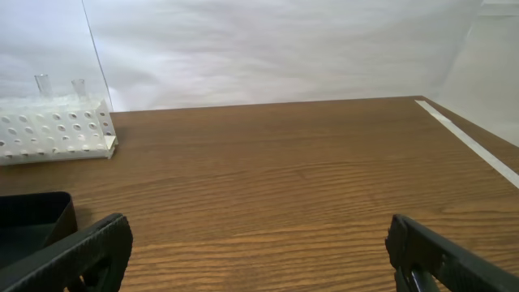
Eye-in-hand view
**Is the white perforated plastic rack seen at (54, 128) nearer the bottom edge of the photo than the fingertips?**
No.

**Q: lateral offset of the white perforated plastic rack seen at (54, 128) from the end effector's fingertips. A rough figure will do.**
329 mm left.

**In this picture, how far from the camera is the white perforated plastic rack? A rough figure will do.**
About 398 mm.

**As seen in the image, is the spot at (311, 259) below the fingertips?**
Yes.

